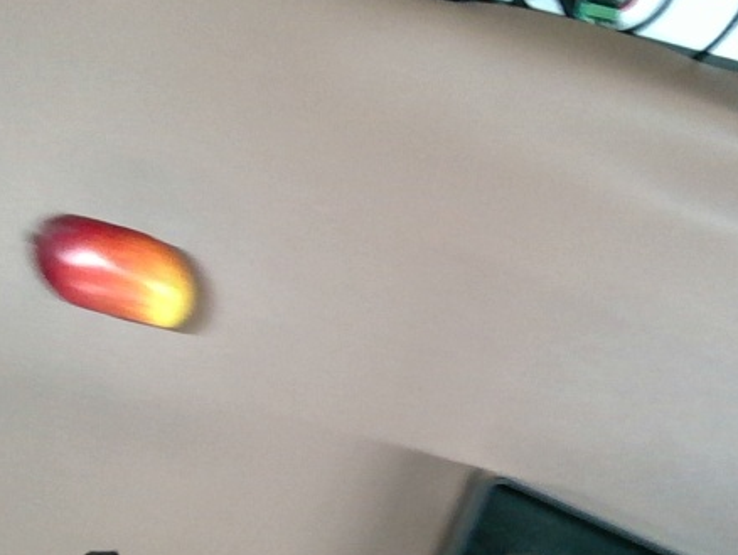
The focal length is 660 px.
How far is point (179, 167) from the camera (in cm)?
50.0
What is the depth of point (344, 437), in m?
0.49
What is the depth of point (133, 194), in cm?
50.1
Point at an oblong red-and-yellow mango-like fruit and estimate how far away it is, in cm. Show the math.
Location: (115, 270)
Endpoints: (103, 313), (127, 228)
Size in the image = √((127 - 103)² + (313 - 228)²) = 88 px
Real size ≈ 6.1 cm
Depth = focal length × real size / size in the image = 660 × 6.1 / 88 = 45.7 cm
